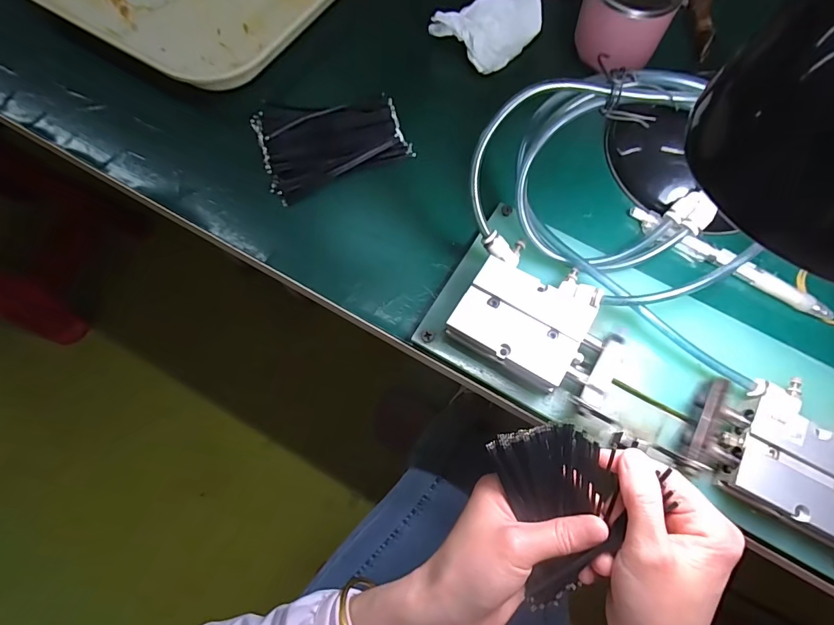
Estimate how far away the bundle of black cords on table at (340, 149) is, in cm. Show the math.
Edge pixels: (262, 160), (395, 108)
Real size ~ 10.5 cm
Size in the image = sqrt((395 - 262)**2 + (160 - 108)**2) = 143 px
Focal length ~ 420 px
Depth = focal length * real size / size in the image = 420 * 10.5 / 143 = 30.8 cm
